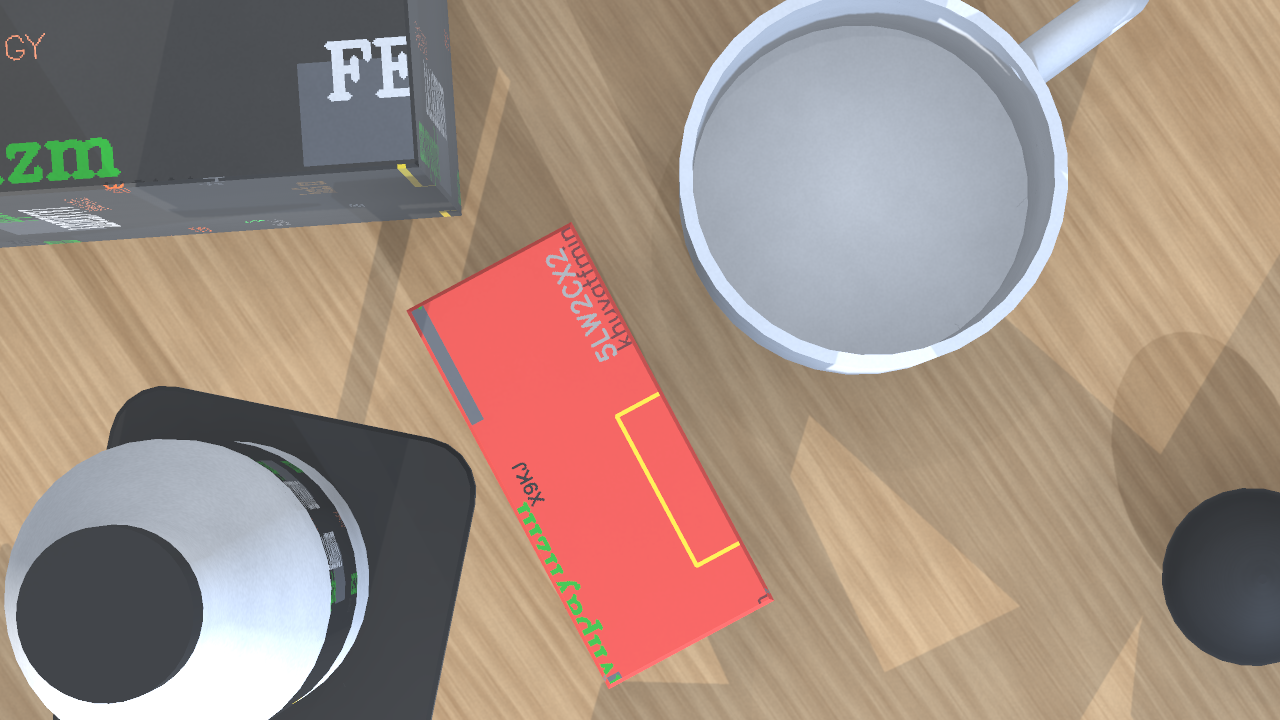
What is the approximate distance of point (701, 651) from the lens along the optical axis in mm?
1173

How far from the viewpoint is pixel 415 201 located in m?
1.099

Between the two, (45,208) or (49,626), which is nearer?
(49,626)

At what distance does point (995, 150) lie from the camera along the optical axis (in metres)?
1.171

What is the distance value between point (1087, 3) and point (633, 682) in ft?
0.672

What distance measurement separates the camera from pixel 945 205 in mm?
1171

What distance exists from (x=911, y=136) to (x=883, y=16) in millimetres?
39

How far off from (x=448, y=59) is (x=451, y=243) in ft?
0.154

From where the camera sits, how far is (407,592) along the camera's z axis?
3.410ft

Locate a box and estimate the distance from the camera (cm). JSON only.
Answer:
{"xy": [590, 455], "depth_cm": 99.0}

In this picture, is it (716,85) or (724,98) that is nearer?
(716,85)

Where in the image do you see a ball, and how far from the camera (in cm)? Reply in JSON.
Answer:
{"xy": [1228, 576], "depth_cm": 113.1}

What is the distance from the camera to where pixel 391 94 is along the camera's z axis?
3.203 ft

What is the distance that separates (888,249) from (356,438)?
184mm

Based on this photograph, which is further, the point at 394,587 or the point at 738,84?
the point at 738,84

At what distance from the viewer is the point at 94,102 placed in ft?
3.204

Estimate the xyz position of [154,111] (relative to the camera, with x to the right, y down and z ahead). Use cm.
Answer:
(-9.9, -5.1, 97.7)

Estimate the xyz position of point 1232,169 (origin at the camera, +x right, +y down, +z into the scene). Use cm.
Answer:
(14.5, -4.7, 117.4)

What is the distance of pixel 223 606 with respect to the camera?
33.69 inches
